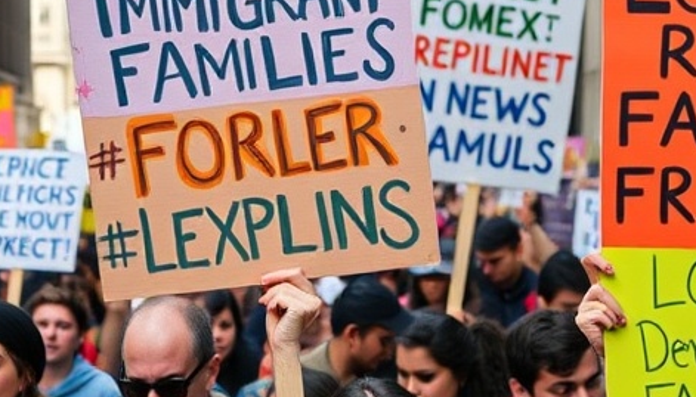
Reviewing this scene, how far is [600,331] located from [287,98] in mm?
957

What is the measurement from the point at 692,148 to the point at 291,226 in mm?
954

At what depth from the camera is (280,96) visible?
3.61 metres

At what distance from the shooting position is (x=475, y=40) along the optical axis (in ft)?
24.0

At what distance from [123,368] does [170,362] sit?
0.27m

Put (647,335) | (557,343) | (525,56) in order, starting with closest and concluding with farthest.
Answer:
1. (647,335)
2. (557,343)
3. (525,56)

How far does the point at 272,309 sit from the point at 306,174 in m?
0.36

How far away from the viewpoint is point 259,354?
7.94 m

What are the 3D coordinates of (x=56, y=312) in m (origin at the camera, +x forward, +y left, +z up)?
(6.31, 1.26, -0.49)

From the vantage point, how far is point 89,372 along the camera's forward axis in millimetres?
6231

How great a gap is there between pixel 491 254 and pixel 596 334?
5.09 m

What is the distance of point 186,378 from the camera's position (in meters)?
4.28

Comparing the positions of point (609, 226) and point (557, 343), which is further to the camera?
point (557, 343)

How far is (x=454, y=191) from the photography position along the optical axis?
941 inches

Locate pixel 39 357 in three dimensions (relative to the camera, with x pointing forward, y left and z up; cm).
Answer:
(437, 92, -48)

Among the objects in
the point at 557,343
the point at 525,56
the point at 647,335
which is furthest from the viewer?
the point at 525,56

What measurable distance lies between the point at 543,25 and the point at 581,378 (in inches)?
126

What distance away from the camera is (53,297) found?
21.0 ft

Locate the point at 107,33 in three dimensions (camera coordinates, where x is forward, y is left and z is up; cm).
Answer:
(368, 61, 42)

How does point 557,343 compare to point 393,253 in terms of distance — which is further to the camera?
point 557,343

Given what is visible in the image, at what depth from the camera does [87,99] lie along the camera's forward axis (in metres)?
3.62

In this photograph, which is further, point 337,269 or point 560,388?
point 560,388

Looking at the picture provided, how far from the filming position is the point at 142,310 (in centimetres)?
447
